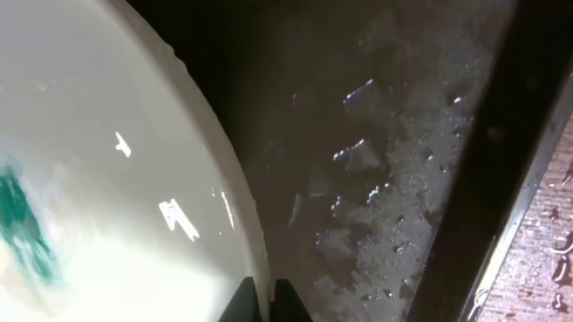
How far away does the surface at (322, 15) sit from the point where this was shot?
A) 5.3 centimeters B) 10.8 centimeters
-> B
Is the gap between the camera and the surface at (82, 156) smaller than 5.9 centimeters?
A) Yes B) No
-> B
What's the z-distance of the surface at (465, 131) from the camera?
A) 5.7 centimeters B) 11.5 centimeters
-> B
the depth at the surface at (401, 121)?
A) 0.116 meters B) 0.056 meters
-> A
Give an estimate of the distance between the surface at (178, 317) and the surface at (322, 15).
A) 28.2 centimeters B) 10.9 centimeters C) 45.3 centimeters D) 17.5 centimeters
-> B
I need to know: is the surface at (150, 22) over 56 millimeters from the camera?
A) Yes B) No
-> A
